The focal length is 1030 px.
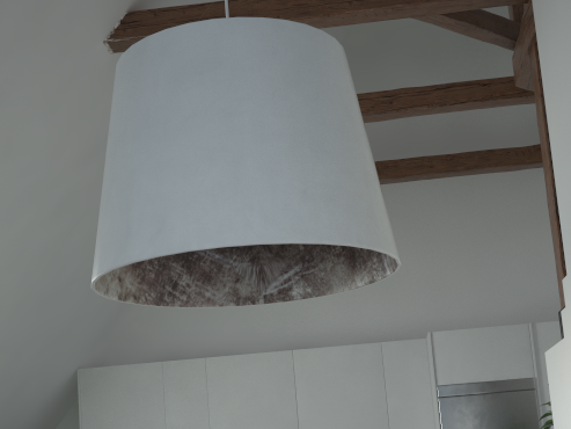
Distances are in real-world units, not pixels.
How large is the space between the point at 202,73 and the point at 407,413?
4947 mm

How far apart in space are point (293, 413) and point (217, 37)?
4.93m

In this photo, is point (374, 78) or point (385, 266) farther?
point (374, 78)

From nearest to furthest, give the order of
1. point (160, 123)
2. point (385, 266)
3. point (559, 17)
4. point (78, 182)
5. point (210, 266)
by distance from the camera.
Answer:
point (160, 123), point (385, 266), point (210, 266), point (559, 17), point (78, 182)

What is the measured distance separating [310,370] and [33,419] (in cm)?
191

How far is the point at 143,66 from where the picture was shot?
7.30ft

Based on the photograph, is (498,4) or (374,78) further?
(374,78)

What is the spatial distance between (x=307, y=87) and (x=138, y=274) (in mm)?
672

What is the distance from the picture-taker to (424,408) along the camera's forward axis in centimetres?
672

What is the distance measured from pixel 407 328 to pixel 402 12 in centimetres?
320

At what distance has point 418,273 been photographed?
292 inches

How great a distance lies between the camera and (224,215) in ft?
6.60

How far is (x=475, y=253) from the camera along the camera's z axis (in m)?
7.41

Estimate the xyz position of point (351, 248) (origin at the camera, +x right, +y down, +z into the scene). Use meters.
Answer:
(0.16, 0.09, 2.54)

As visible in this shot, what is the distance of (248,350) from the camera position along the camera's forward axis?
7.39 metres

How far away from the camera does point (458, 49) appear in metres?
7.80

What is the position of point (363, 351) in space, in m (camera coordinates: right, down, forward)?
(0.52, 0.92, 6.85)

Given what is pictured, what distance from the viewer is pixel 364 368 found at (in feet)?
22.4

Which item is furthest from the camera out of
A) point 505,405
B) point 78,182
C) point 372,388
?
point 372,388

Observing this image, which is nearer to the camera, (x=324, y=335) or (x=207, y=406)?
(x=207, y=406)

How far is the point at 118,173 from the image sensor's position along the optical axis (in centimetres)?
218

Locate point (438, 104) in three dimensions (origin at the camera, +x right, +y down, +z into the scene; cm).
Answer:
(86, -61, 585)

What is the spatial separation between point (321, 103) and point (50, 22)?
7.66 feet
